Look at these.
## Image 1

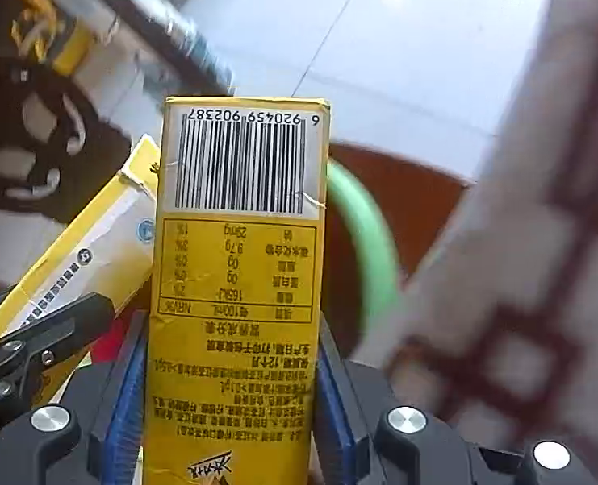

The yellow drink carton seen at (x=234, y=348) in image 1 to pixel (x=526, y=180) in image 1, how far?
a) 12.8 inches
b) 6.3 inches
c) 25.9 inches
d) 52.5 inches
b
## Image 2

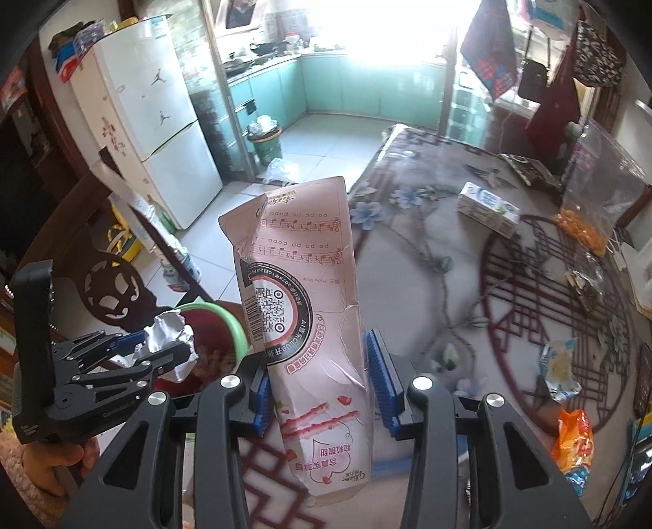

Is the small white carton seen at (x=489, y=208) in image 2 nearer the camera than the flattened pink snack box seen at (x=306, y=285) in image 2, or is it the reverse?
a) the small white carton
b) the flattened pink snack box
b
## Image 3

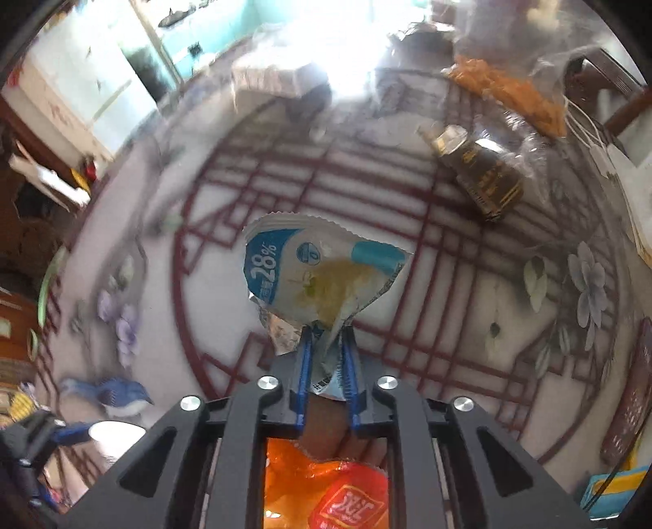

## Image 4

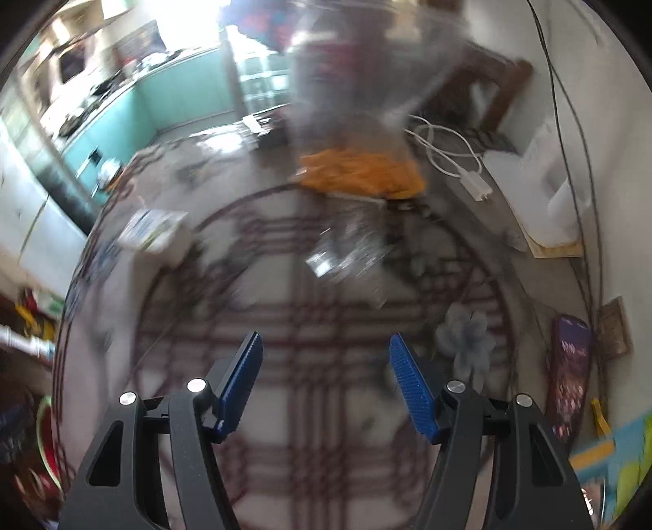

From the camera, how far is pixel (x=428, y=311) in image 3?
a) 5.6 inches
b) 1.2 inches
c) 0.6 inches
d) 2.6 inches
a
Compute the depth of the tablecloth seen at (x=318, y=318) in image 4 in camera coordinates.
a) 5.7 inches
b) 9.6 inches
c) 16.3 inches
b
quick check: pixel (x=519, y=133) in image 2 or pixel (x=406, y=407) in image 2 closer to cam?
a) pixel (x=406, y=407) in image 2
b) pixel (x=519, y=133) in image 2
a
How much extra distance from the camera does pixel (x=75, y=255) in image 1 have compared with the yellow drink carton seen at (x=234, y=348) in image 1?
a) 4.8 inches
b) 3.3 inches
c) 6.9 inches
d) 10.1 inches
b
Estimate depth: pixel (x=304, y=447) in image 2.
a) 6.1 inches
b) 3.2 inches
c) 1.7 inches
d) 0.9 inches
b
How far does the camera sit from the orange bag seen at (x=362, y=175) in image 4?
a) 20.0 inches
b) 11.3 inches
b
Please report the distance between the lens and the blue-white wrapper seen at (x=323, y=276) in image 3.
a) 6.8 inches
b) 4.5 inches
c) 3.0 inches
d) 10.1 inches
b
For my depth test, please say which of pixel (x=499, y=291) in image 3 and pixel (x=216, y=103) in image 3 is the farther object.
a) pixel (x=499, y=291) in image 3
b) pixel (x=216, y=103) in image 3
b
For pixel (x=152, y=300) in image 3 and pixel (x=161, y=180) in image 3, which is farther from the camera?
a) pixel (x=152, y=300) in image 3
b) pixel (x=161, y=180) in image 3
b
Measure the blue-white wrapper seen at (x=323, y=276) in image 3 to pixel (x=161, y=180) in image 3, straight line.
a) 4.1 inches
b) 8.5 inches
b
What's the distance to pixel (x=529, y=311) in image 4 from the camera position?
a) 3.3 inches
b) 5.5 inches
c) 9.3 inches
c
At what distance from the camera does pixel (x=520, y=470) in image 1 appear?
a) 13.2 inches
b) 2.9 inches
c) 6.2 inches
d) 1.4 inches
b
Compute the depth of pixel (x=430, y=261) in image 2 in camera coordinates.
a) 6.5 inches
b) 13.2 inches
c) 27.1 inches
b
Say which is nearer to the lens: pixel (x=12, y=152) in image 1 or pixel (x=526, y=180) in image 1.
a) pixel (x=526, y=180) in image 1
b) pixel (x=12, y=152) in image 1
a
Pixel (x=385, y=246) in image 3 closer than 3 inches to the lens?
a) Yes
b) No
b
